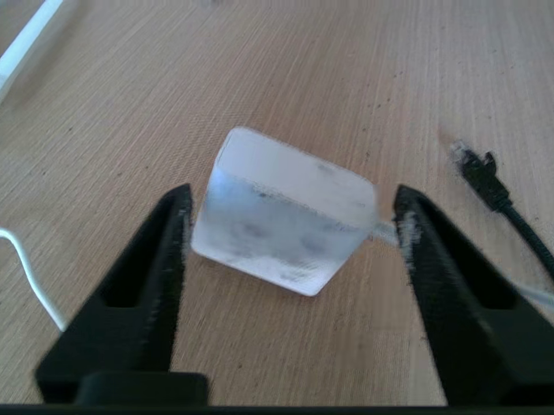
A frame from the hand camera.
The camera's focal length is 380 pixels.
19 cm — is the point at (131, 26) closer than that to the camera?
A: No
B: Yes
A
50 cm — is the point at (65, 124) closer than that to the camera?
A: No
B: Yes
B
40 cm — is the point at (97, 68) closer than that to the camera?
A: No
B: Yes
B
20 cm — is the point at (32, 96) closer than that to the camera?
A: Yes
B: No
B
43 cm — is the point at (1, 28) closer than that to the camera?
A: No
B: Yes
B
